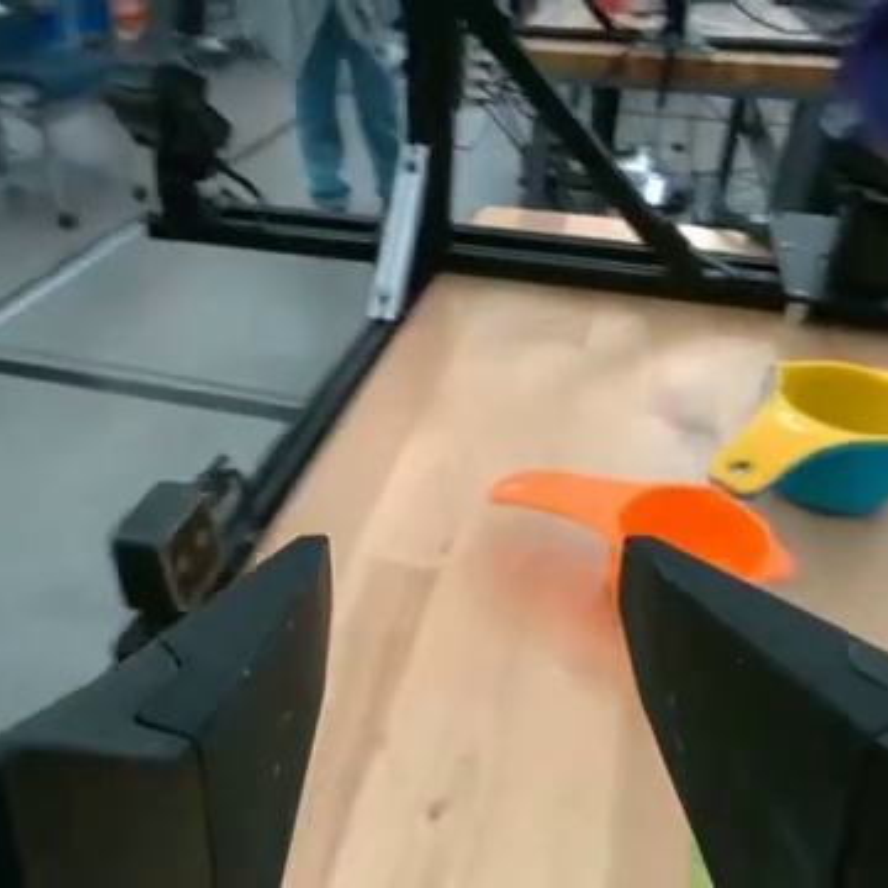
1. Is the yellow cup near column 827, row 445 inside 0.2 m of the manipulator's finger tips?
No
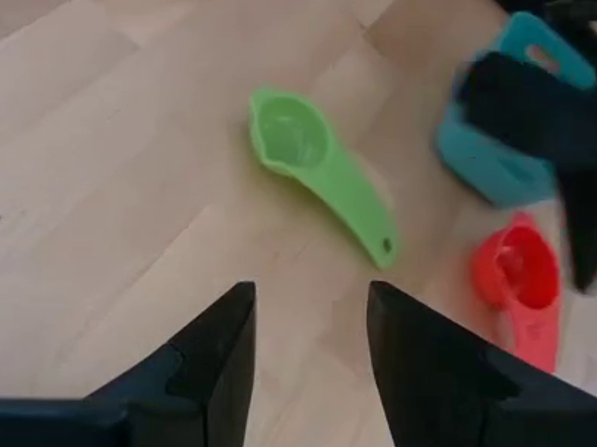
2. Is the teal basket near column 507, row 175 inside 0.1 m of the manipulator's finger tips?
No
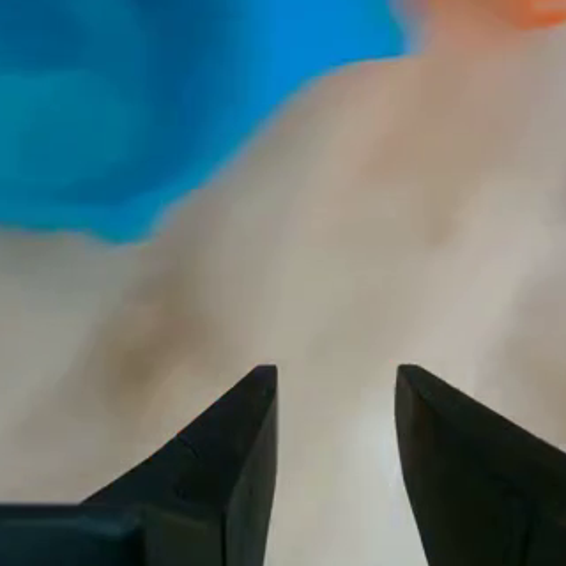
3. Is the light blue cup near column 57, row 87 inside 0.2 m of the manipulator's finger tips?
Yes
